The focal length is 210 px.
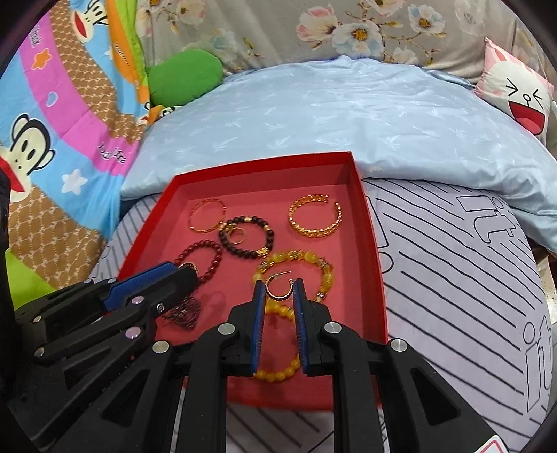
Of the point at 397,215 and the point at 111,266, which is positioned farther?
the point at 111,266

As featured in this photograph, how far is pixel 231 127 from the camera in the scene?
1.217ft

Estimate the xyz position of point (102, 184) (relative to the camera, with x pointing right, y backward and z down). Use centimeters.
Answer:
(-38.5, -34.2, -10.9)

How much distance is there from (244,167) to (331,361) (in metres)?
0.24

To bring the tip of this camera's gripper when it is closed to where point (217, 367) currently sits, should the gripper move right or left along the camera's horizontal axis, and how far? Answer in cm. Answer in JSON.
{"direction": "left", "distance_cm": 2.1}

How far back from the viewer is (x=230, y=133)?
1.159 ft

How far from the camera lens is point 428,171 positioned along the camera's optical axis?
0.22 m

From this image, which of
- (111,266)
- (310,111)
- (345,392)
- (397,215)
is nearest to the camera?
(345,392)

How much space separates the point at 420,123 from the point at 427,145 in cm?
8.7

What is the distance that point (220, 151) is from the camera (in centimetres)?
31.5

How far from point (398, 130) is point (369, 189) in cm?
13.3

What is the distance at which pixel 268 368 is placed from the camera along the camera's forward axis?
144 mm

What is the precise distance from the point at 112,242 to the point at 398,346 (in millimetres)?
408

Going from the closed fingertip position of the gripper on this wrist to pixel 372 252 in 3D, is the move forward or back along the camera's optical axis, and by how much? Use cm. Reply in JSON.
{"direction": "forward", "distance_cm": 1.8}

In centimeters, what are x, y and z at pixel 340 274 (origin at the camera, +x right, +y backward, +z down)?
(5.4, -18.5, 3.6)

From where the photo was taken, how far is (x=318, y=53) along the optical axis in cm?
67.2

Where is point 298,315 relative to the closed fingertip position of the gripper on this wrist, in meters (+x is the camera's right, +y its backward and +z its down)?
(0.007, 0.040, -0.001)

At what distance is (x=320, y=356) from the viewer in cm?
6.8

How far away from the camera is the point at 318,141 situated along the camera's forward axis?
0.917ft

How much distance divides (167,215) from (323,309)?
0.805 ft

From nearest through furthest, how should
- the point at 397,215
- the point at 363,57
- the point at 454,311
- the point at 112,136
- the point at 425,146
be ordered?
the point at 454,311, the point at 397,215, the point at 425,146, the point at 112,136, the point at 363,57

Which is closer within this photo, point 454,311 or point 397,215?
point 454,311

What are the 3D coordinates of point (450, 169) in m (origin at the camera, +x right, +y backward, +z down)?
(0.224, -0.208, -0.086)

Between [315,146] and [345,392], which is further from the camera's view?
[315,146]

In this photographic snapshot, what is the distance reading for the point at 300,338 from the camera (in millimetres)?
78

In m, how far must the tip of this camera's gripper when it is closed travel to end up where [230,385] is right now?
0.10

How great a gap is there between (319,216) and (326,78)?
0.57 m
